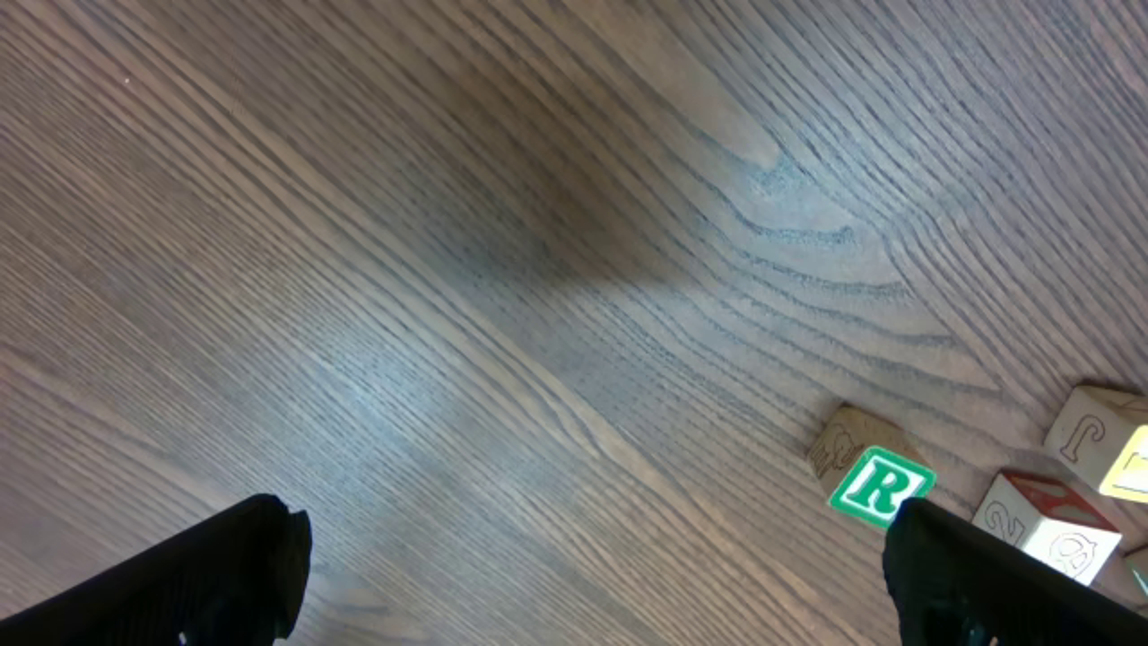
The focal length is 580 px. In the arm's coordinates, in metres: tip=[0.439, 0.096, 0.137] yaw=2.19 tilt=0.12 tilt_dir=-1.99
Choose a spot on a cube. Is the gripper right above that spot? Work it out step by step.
Cube: at (1034, 512)
Where the gripper would land: (597, 284)
Gap right in the picture ≈ 0.172 m
Gap up in the picture ≈ -0.078 m
Picture right, in the arm's axes = (cos(yaw), sin(yaw)) = (cos(2.19), sin(2.19)) = (-0.580, 0.814)
Picture up, in the arm's axes = (-sin(yaw), cos(yaw)) = (-0.814, -0.580)
Move = gap right · picture right + gap up · picture up = 0.172 · (-0.580, 0.814) + (-0.078) · (-0.814, -0.580) = (-0.036, 0.185) m
Target = tip + move = (0.439, 0.096) + (-0.036, 0.185) = (0.403, 0.281) m
Length of the move = √((-0.036)² + 0.185²) = 0.188 m
Lined up (within 0.02 m)? 0.188 ≥ 0.02, so no
